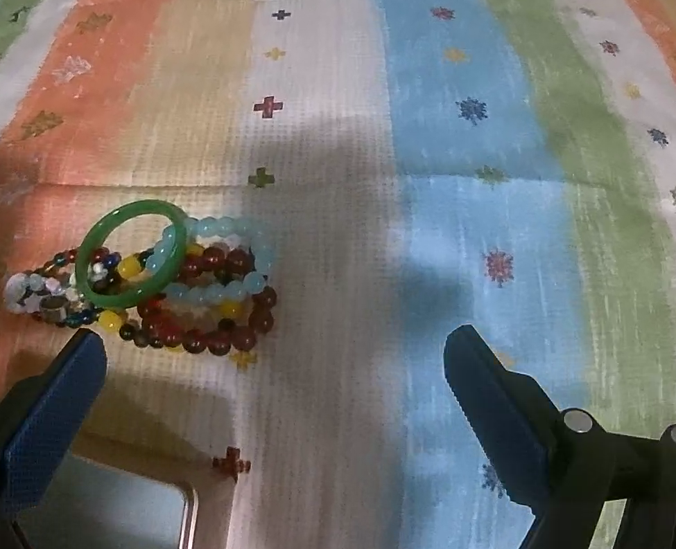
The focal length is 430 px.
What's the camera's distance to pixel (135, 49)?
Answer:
29.8cm
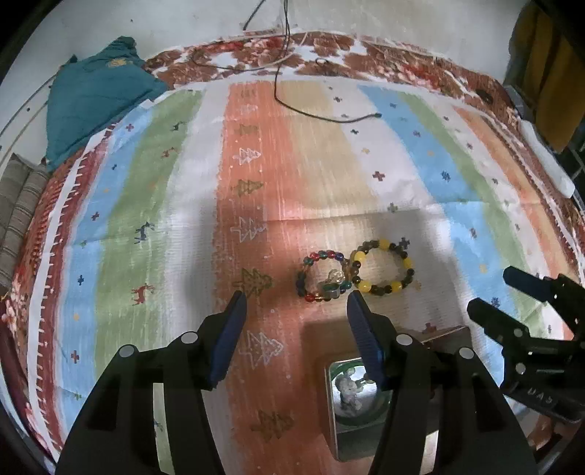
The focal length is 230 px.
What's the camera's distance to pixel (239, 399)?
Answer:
17.1cm
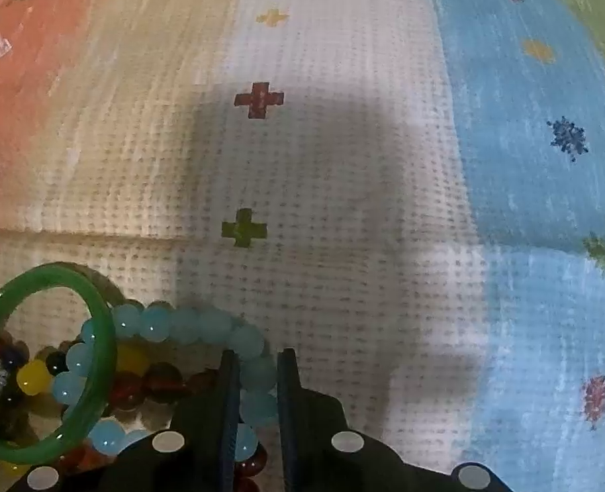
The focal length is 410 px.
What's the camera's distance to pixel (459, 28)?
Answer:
18.3cm
